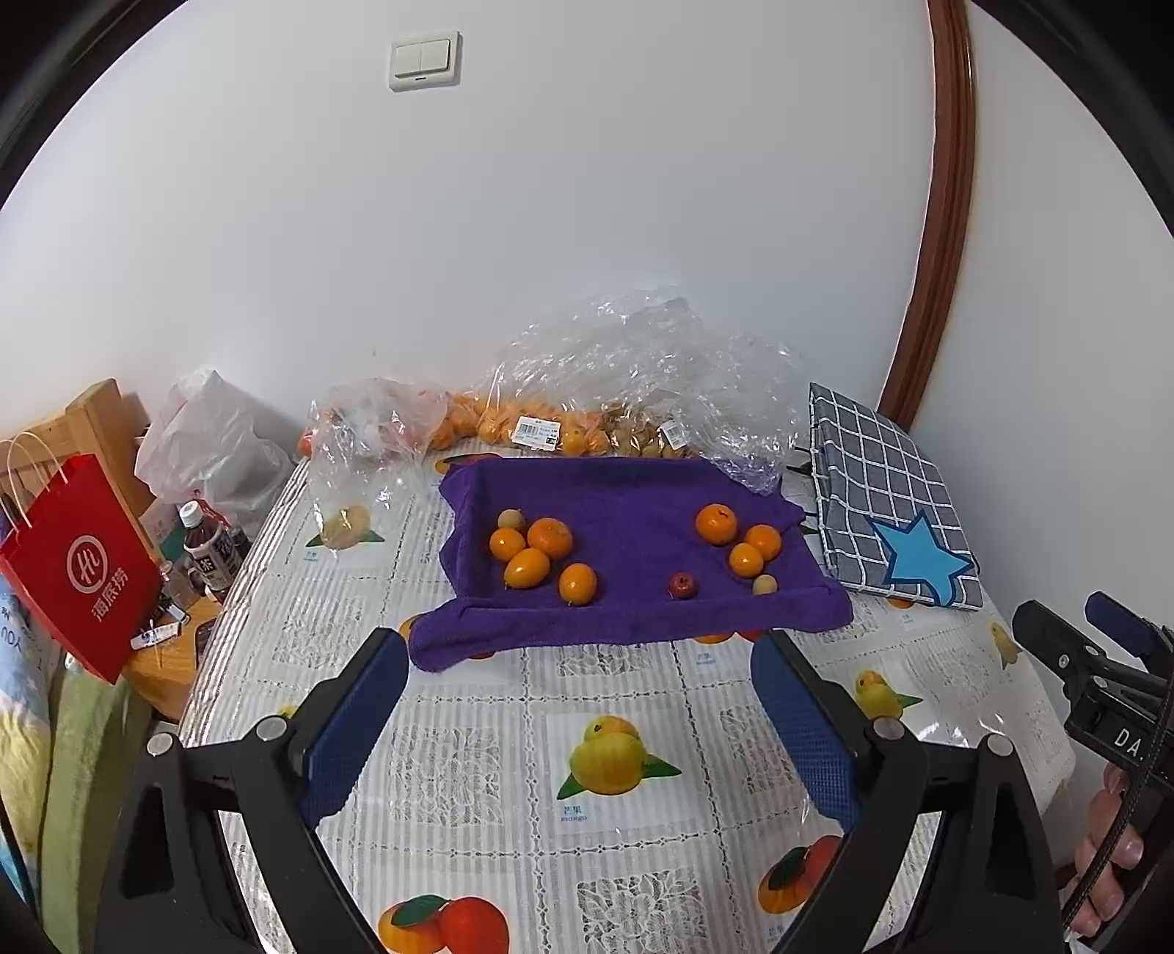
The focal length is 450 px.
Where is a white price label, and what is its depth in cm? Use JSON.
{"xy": [532, 432], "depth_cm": 55.9}
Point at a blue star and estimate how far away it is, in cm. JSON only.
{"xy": [919, 558], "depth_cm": 42.6}
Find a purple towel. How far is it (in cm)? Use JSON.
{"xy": [629, 511], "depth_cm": 48.6}
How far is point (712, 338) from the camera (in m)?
0.52
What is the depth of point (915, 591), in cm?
39.0
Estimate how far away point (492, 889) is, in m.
0.20
